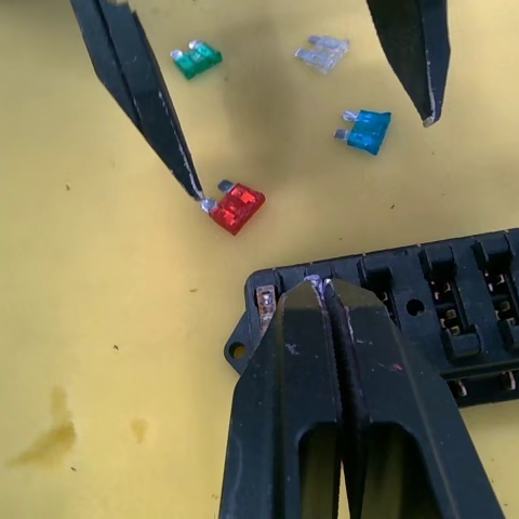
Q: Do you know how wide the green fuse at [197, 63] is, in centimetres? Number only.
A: 1.8
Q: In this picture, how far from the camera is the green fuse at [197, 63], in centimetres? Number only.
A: 18.3
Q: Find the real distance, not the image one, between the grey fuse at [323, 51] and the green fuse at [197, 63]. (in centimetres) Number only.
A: 5.7
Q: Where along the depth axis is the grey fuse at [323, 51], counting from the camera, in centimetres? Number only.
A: 18.7
